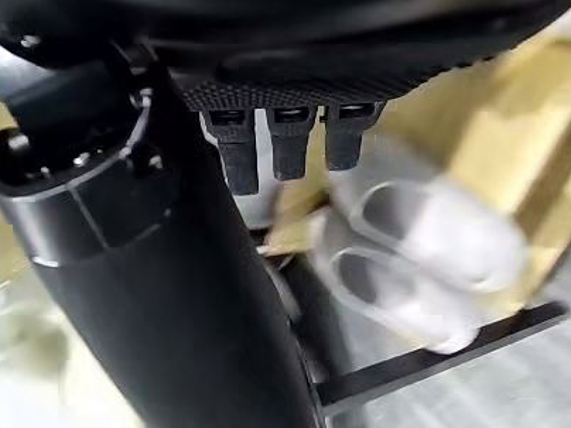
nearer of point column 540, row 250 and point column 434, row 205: Point column 434, row 205
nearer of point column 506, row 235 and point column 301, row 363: Point column 301, row 363
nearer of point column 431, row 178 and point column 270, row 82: Point column 270, row 82
